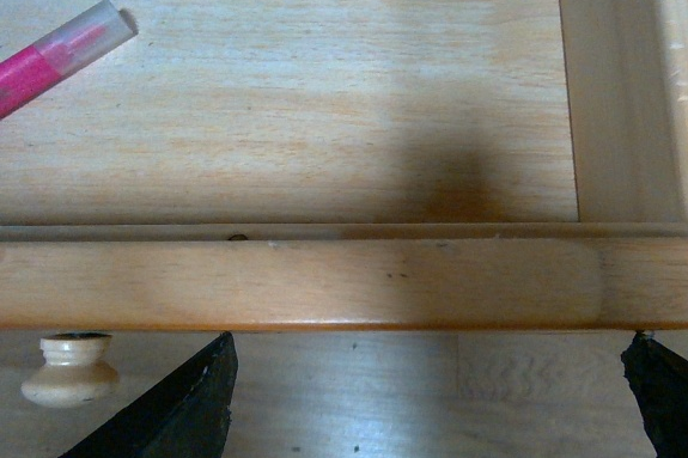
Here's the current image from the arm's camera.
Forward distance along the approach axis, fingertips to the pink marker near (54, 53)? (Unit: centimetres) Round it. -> 14
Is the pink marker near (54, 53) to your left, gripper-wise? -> Yes
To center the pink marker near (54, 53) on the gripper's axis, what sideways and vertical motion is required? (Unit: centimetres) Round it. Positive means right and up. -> (-15, 4)
